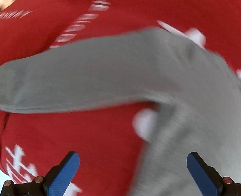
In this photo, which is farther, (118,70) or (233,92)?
(233,92)

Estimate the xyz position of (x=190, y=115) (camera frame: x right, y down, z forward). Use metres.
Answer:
(0.116, 0.026, 0.188)

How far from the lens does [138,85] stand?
0.617ft

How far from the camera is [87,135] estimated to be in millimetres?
170

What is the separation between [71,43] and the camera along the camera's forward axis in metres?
0.228

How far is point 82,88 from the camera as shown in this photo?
184 millimetres

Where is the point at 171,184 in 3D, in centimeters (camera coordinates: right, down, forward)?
(7.6, 12.8, 15.1)

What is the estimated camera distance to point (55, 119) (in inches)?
6.89

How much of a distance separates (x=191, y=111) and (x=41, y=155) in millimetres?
249

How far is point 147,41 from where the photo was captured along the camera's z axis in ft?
0.712

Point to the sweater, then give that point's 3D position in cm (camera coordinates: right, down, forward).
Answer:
(173,89), at (8.5, -1.5, 19.6)

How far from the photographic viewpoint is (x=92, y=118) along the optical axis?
178mm

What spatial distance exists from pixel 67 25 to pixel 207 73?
1.101 feet

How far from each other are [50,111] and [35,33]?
213 millimetres

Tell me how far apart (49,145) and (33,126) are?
4.4 cm

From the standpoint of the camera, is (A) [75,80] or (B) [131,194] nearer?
(B) [131,194]

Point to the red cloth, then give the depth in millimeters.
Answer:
(69, 131), 170 millimeters

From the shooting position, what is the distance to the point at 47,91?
0.619 feet

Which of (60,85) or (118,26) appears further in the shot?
(118,26)
